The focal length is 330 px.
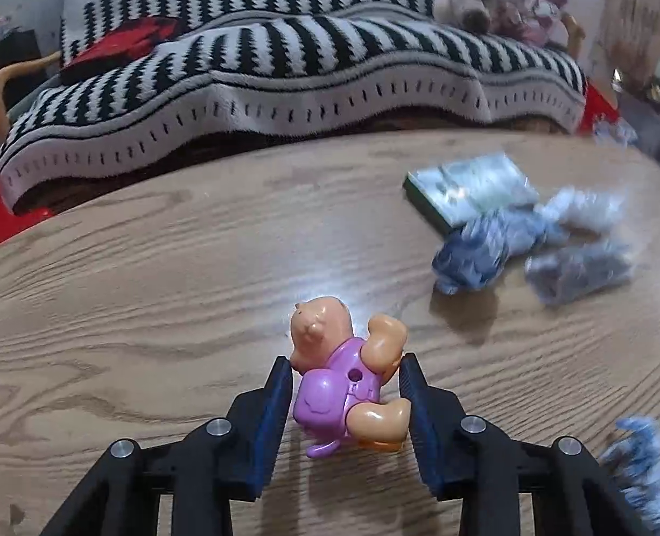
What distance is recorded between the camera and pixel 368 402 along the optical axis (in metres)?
0.098

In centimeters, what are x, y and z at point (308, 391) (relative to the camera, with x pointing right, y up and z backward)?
(-0.7, -3.9, -10.1)

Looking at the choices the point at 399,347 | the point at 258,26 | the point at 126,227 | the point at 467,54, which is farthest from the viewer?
the point at 258,26

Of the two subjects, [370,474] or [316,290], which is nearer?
[370,474]

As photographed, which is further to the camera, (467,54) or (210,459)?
(467,54)

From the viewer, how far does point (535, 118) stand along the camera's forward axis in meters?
0.718

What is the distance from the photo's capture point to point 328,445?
0.102 metres

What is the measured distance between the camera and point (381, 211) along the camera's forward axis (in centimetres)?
22.9

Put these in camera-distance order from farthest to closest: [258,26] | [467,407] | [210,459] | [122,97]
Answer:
1. [258,26]
2. [122,97]
3. [467,407]
4. [210,459]

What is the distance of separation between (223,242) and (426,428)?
0.176 metres

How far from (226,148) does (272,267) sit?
510 millimetres

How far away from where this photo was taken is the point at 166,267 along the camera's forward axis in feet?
0.656

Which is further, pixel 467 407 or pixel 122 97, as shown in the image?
pixel 122 97

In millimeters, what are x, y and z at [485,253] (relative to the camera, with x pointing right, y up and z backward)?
(80, 8, -159)

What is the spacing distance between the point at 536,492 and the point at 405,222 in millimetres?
186

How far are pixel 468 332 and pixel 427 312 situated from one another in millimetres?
25

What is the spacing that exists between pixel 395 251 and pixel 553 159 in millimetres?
253

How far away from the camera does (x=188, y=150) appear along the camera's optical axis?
1.955 ft

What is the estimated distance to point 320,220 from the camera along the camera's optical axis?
0.224 meters

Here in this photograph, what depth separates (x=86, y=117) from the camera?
0.486 metres

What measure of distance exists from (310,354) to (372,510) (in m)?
0.074

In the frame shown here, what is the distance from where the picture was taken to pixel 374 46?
56.5cm

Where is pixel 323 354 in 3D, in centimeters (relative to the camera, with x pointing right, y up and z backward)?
(-0.2, -3.0, -11.4)
